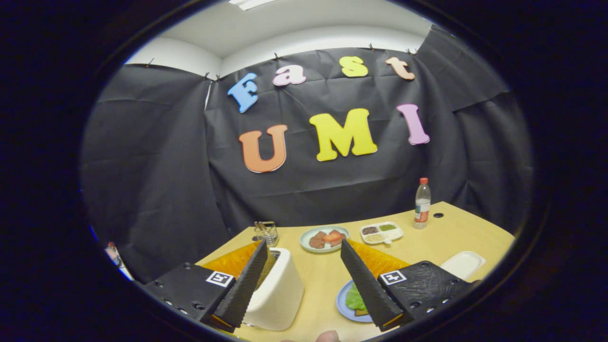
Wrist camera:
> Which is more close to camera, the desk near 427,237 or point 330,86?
The desk near 427,237.
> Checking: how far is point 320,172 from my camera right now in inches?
About 33.8 inches.
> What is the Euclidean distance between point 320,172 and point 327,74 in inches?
About 30.2 inches.
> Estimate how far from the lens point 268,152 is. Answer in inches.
About 35.3 inches.
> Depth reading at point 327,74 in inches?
About 32.2 inches.
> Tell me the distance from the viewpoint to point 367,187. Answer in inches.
About 32.3 inches.
